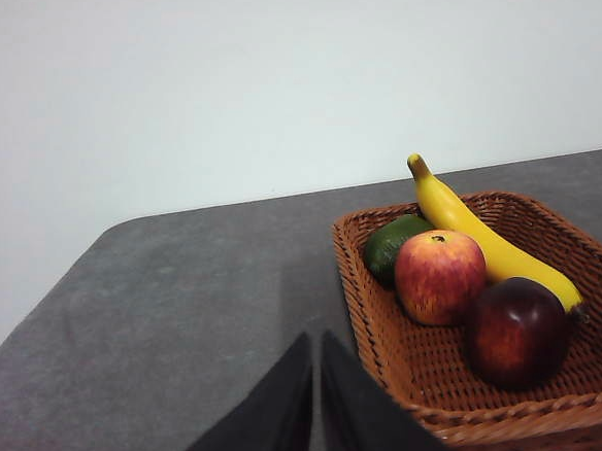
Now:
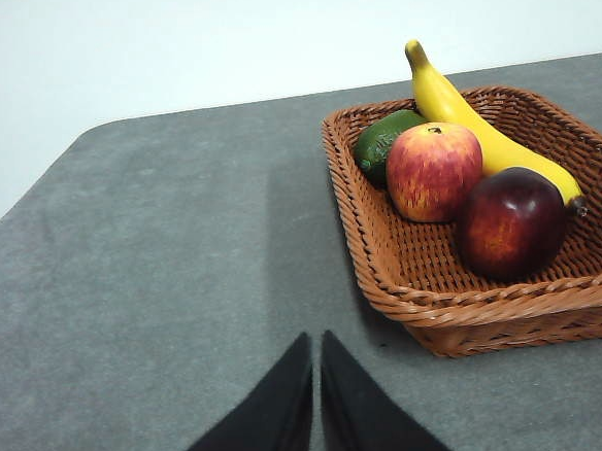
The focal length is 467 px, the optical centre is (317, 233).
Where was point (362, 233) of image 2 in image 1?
[372, 343]
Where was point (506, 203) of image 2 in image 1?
[510, 314]
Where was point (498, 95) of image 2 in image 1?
[497, 199]
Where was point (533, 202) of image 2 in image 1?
[535, 313]
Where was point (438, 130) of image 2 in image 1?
[441, 238]
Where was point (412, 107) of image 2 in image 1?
[417, 211]
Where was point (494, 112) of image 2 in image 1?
[494, 215]
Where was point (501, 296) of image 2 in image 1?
[509, 414]
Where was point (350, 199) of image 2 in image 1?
[361, 306]
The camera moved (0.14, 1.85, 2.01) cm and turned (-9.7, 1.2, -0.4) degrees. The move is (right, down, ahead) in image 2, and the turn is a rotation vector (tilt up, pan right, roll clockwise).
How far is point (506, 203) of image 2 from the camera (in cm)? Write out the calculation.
Match in image 1: (510, 314)
Lens distortion: small
Without the rotation = (510, 314) rotated by (9.7, -1.2, 0.4) degrees = (496, 235)
Disparity in y = 235 - 203 = 32 px
Pixels from centre = 235 - 233 = 2 px
Depth = (focal length * move down - pixels from centre * move ahead) / disparity = (467 * 1.85 - 2 * 2.01) / 32 = (863.95 - 4.02) / 32 = 859.93 / 32 = 26.9 cm
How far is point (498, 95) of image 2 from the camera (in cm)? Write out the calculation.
Match in image 1: (497, 199)
Lens distortion: small
Without the rotation = (497, 199) rotated by (9.7, -1.2, 0.4) degrees = (491, 120)
Disparity in y = 120 - 95 = 25 px
Pixels from centre = 120 - 233 = -113 px
Depth = (focal length * move down - pixels from centre * move ahead) / disparity = (467 * 1.85 - (-113) * 2.01) / 25 = (863.95 - (-227.13)) / 25 = 1091.08 / 25 = 43.6 cm
